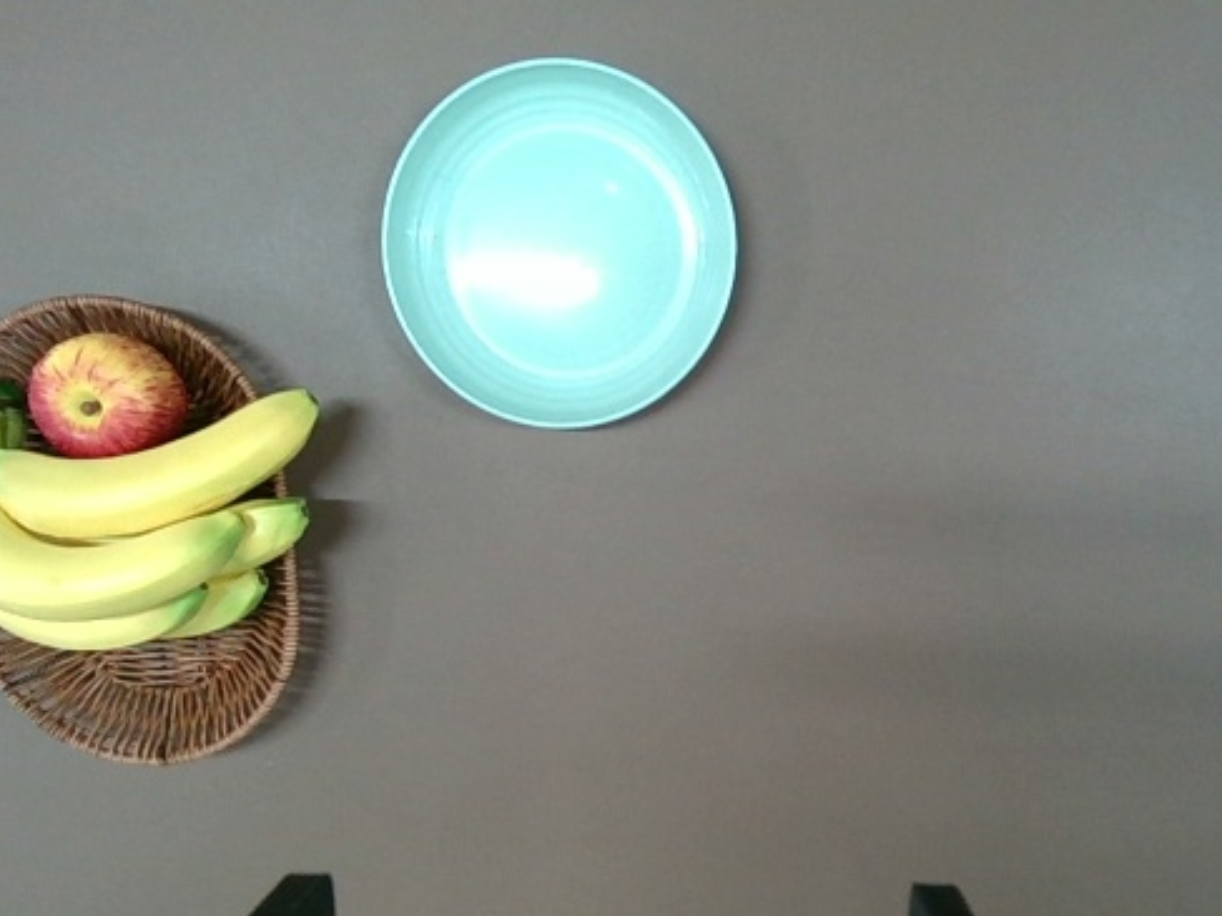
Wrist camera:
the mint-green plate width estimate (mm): 197
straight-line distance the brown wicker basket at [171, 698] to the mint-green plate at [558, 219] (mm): 380
